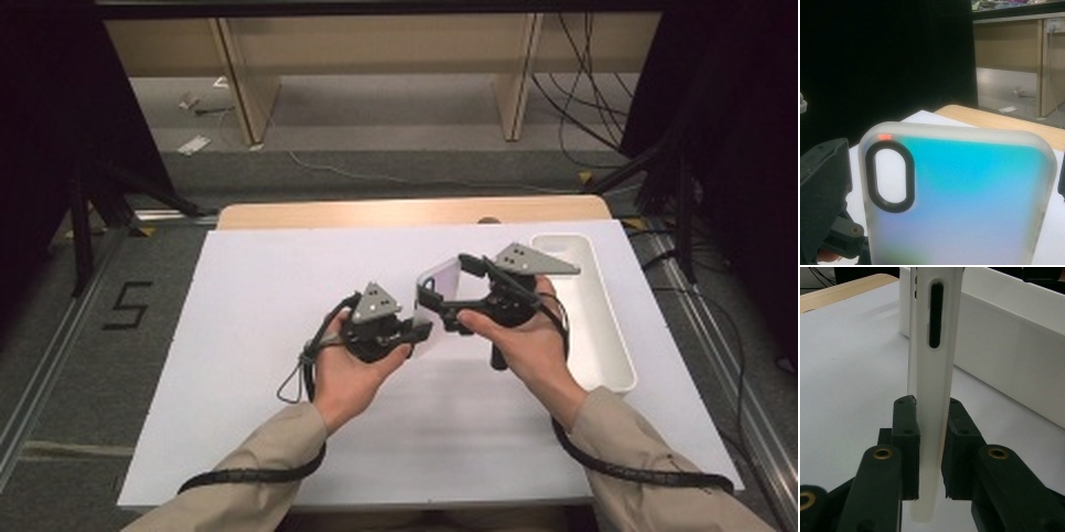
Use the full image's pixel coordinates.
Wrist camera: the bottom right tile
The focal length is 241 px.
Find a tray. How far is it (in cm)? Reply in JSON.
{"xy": [1025, 361], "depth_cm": 24.1}
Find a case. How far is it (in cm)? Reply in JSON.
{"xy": [932, 404], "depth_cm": 7.6}
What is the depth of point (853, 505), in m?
0.052
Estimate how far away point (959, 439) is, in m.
0.078
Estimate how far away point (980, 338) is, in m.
0.262
